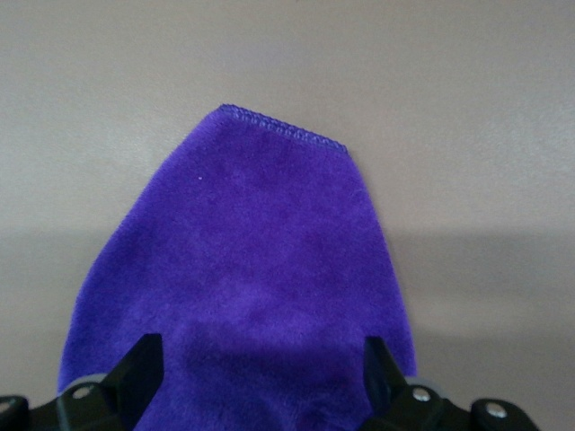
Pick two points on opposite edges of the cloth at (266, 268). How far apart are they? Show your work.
Actual size ≈ 15.5 cm
Edges: (91, 268), (393, 268)
Size in pixels = 393 − 91 = 302 px
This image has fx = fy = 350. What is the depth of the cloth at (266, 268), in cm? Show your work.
Distance = focal length × actual size ÷ size in pixels = 350 × 15.5 ÷ 302 = 18.0 cm
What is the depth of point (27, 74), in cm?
18.8
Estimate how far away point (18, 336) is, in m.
0.196
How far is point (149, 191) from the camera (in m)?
0.175
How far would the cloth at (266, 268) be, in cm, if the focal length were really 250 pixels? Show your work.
Distance = focal length × actual size ÷ size in pixels = 250 × 15.5 ÷ 302 = 12.8 cm
